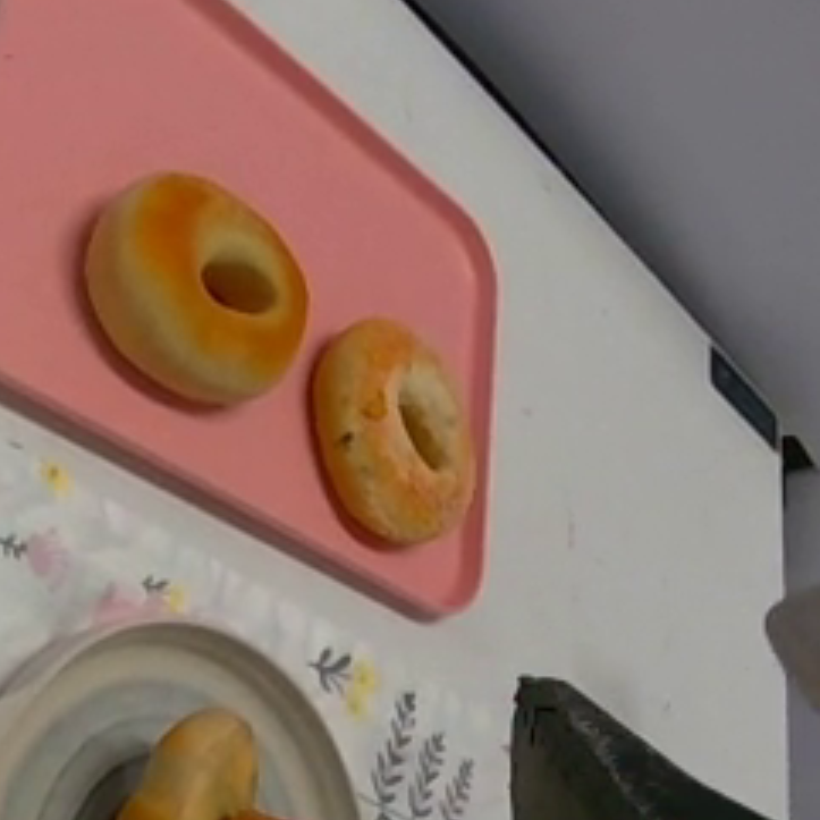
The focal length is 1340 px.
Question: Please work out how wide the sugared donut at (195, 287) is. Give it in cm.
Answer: The sugared donut at (195, 287): about 9 cm.

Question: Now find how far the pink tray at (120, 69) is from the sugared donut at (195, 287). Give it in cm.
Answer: 11 cm or so.

